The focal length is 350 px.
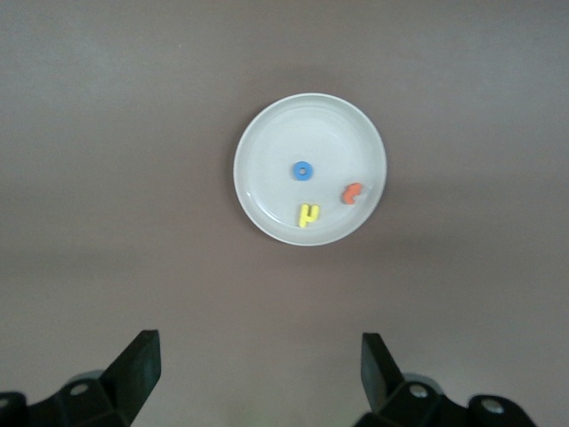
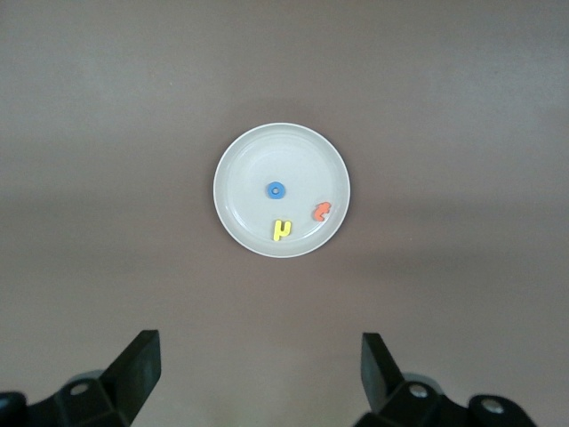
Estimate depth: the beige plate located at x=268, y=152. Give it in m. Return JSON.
{"value_m": 0.50}
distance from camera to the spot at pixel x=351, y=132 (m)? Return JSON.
{"value_m": 0.50}
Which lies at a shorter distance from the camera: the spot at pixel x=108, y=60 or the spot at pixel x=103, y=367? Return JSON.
{"value": "spot at pixel x=108, y=60"}
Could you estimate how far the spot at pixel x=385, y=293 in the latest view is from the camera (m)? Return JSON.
{"value_m": 0.56}
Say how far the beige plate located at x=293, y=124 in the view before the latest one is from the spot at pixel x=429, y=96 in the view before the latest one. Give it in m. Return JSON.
{"value_m": 0.19}
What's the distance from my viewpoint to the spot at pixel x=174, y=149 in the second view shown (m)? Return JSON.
{"value_m": 0.51}
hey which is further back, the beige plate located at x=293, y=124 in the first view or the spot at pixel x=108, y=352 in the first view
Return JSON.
{"value": "spot at pixel x=108, y=352 in the first view"}
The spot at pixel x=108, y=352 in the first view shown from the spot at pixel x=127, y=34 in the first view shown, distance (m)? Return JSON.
{"value_m": 0.45}
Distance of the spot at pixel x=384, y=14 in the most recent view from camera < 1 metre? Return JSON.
{"value": true}
